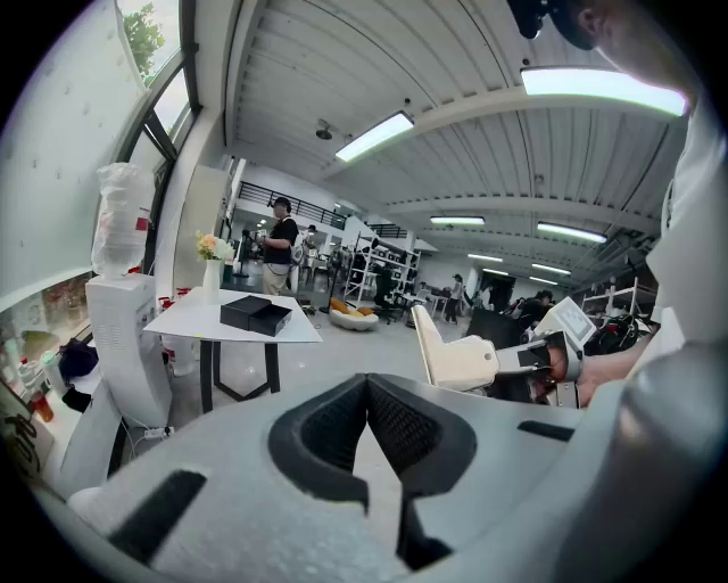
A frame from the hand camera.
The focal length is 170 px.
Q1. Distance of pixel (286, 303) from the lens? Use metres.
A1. 1.13 metres.

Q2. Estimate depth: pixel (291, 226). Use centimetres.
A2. 194 centimetres.

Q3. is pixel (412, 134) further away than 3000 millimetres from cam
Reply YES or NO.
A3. NO.

